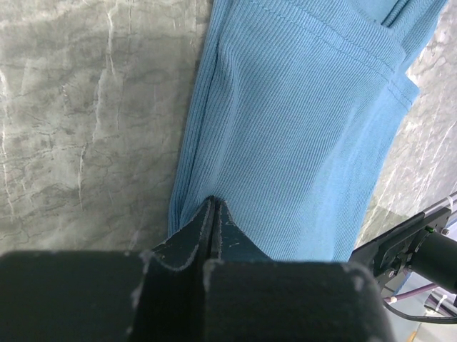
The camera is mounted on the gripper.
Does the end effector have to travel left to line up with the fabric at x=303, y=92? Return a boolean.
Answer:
False
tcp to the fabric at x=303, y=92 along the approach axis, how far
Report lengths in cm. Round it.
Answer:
4
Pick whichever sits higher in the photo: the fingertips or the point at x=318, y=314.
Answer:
The fingertips
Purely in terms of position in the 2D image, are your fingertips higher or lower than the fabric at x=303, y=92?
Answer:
Lower
